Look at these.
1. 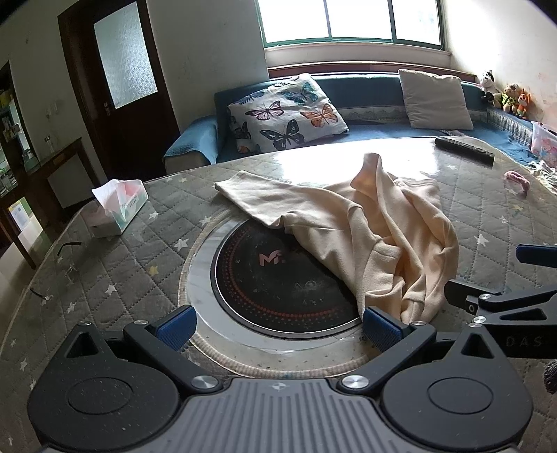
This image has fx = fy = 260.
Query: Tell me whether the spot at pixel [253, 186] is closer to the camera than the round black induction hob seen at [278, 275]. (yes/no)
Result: no
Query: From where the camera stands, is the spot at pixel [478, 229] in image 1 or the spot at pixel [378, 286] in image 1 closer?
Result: the spot at pixel [378, 286] in image 1
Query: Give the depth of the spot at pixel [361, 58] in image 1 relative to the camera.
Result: 1.937 m
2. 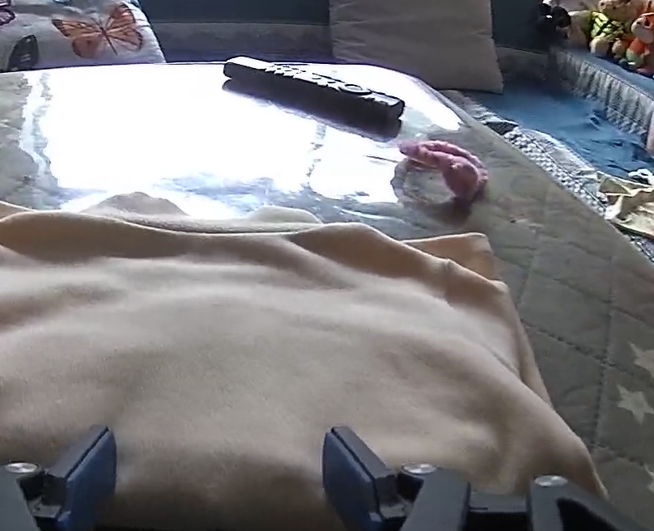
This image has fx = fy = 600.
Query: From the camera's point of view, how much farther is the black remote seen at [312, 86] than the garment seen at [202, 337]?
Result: 0.302 m
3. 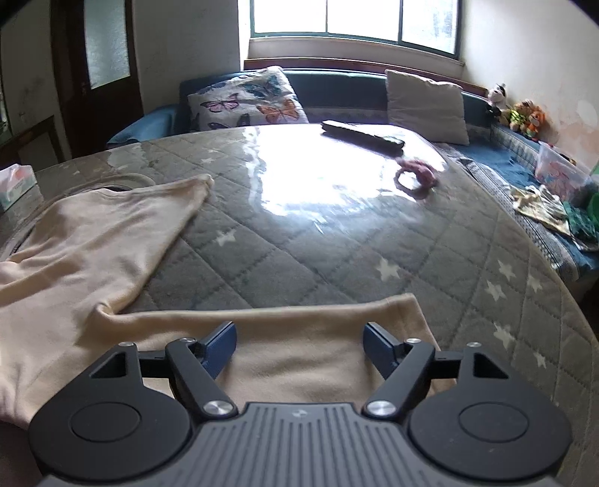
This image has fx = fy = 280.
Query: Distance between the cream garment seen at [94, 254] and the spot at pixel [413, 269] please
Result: 0.308 m
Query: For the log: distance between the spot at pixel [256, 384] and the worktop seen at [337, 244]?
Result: 0.141 m
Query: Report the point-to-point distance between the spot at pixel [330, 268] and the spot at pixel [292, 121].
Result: 1.407 m
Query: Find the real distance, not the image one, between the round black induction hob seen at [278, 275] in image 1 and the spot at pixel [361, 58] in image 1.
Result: 2.584 m
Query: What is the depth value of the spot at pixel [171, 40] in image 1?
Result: 1.326 m
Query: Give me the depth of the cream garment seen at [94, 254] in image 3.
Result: 0.233 m
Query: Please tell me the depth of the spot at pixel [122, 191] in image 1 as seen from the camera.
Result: 0.441 m
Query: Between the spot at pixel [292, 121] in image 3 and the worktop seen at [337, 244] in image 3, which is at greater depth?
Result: the spot at pixel [292, 121] in image 3
